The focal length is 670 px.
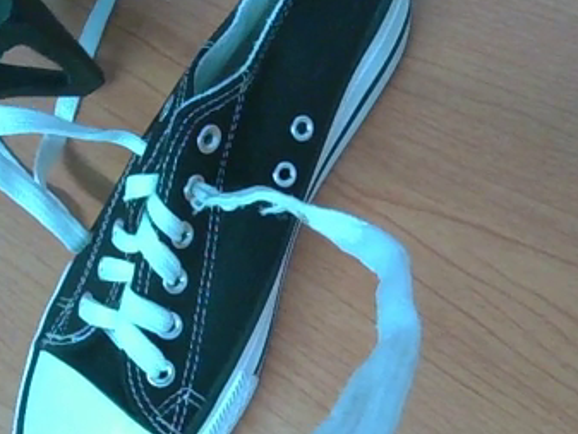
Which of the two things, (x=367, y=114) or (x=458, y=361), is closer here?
(x=458, y=361)

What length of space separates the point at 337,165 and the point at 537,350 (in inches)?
4.16

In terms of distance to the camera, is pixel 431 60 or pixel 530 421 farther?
pixel 431 60

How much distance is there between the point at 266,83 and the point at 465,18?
0.095 meters

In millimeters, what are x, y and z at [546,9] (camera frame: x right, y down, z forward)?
(100, -80, 265)

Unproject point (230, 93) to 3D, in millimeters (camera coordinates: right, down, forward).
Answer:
(-19, -40, 224)

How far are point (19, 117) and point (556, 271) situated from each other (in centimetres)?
18.9

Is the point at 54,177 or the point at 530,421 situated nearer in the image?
the point at 530,421

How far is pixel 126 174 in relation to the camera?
0.797ft

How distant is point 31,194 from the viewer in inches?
11.32

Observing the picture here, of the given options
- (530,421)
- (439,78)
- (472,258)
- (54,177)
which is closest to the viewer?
(530,421)

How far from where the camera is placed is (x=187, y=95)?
221 millimetres

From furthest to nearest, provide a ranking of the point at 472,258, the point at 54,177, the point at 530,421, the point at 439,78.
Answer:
the point at 54,177, the point at 439,78, the point at 472,258, the point at 530,421

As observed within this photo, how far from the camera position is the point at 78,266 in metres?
0.265

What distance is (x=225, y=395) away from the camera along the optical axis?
0.789ft

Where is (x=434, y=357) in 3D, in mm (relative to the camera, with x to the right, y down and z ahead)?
(54, 52, 245)

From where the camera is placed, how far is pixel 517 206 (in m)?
0.250

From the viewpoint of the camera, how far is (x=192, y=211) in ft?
0.750

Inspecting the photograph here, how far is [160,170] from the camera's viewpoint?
0.221 m

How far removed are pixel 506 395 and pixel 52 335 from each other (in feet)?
0.565

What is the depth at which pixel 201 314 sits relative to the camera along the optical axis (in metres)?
0.235

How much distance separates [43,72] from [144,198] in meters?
0.109

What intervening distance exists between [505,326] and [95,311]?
14.9 cm
